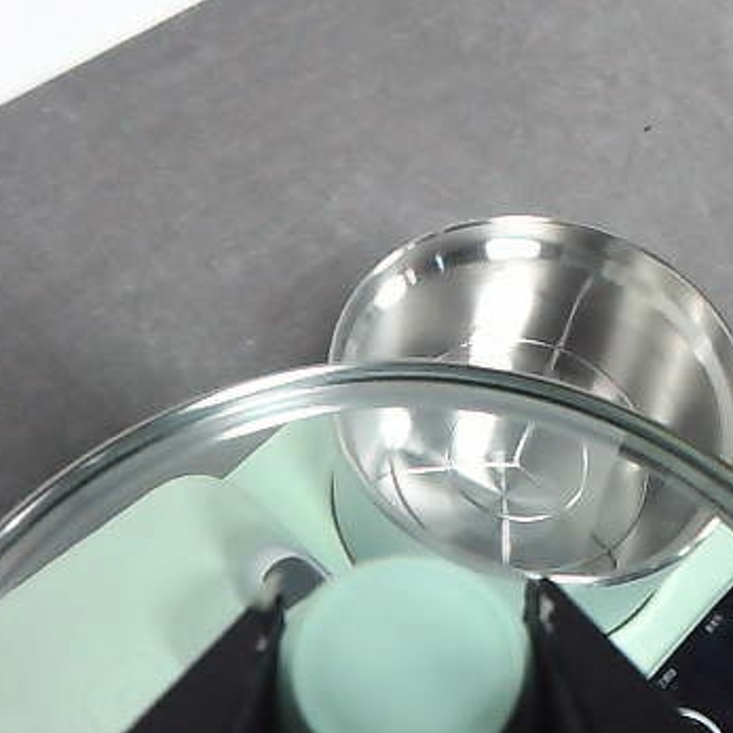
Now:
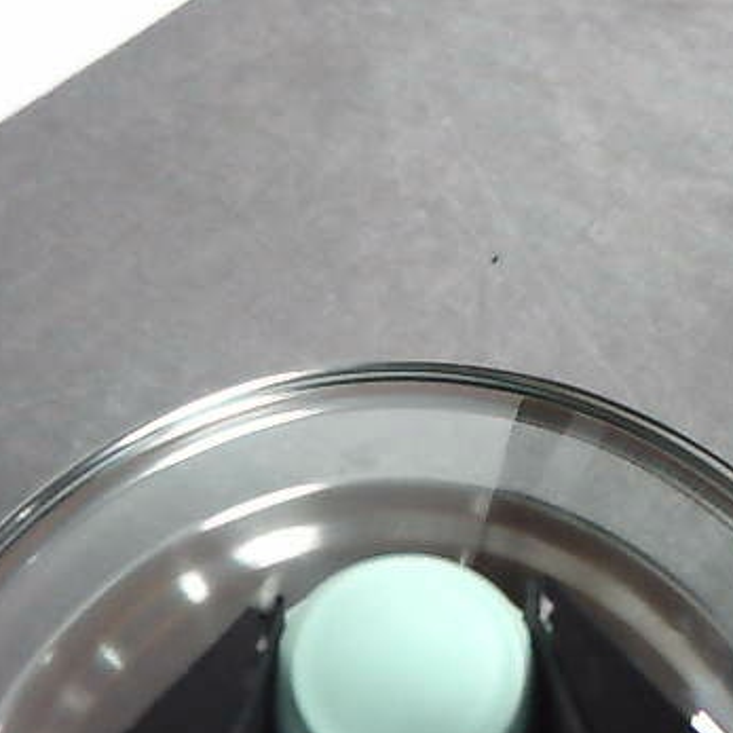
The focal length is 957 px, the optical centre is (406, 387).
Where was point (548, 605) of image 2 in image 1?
on the gripper
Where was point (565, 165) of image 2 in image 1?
[718, 66]
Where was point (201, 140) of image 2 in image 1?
out of view
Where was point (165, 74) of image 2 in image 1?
out of view
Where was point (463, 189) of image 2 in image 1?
[635, 70]
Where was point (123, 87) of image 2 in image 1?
out of view
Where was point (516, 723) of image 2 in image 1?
moved
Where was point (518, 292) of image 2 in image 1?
[658, 156]
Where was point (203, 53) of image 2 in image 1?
out of view
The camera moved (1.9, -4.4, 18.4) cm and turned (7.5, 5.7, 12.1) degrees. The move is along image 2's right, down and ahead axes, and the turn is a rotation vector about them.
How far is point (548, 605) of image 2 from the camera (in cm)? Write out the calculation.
In image 1: it moves with the camera, so can't triangulate
Estimated depth ≈ 11.2 cm
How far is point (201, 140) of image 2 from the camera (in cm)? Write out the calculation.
In image 1: out of view, so can't triangulate
Estimated depth ≈ 53.0 cm
